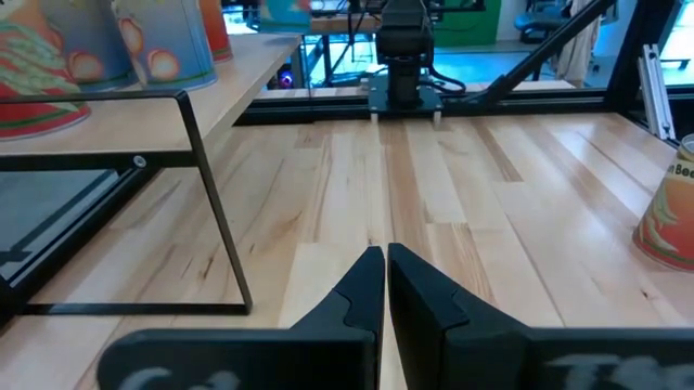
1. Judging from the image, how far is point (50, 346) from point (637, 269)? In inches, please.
19.4
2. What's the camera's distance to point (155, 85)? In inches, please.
11.6
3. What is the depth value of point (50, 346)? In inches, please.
10.6
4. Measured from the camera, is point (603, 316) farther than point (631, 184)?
no
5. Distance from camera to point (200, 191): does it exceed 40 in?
no
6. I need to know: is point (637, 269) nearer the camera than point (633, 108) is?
yes
